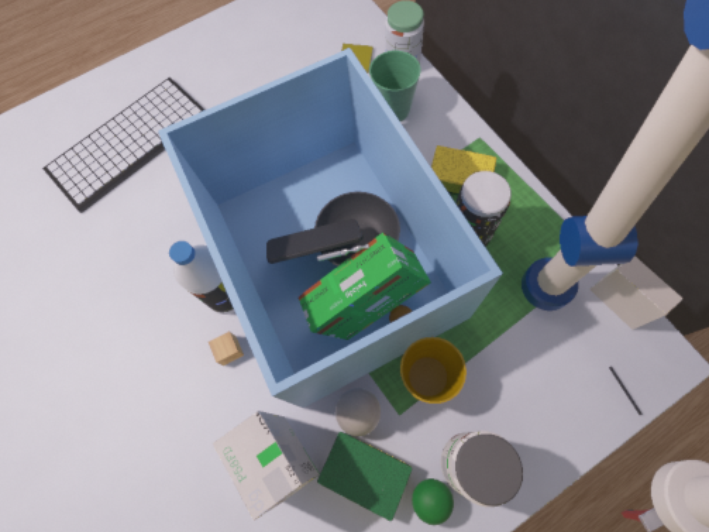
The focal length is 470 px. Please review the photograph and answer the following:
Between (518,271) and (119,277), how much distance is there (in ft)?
2.242

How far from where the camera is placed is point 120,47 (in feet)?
6.609

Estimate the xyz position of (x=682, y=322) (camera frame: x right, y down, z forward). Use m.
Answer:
(0.791, 0.135, 1.122)

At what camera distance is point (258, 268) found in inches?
31.75

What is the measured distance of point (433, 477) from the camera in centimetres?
68.5

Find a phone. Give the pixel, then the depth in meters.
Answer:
(313, 240), 0.738 meters

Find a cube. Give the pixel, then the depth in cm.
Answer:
[226,349], 73.0 cm

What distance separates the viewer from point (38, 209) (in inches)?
34.49

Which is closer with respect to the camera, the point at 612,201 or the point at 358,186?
the point at 612,201

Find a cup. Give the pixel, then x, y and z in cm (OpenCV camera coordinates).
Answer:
(433, 370), at (12.3, 16.2, 73.1)

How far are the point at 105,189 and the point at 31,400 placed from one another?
1.224ft

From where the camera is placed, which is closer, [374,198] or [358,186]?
[374,198]

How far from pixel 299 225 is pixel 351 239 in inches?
5.89

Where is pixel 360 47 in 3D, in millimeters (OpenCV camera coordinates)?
(12, -452, 957)

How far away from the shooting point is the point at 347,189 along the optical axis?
0.850 m

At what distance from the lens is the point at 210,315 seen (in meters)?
0.788

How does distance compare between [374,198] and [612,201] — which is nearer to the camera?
[612,201]

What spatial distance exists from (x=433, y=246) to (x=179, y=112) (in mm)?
569

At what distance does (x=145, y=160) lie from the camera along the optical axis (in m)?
0.887

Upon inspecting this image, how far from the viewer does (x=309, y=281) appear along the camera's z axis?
2.603 ft

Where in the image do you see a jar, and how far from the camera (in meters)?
[405, 28], 0.824 meters
